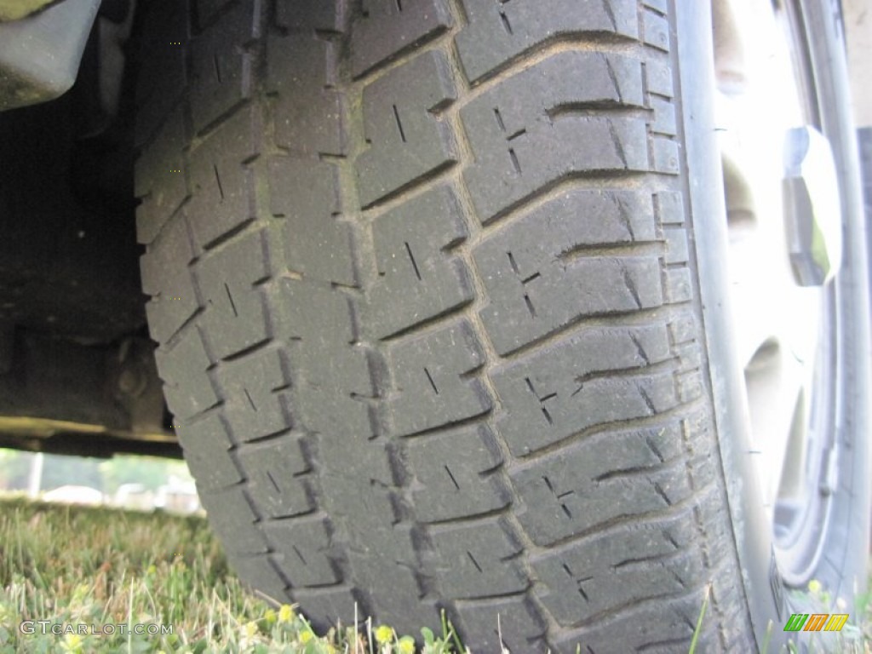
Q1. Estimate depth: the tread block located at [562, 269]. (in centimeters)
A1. around 38.6 centimetres

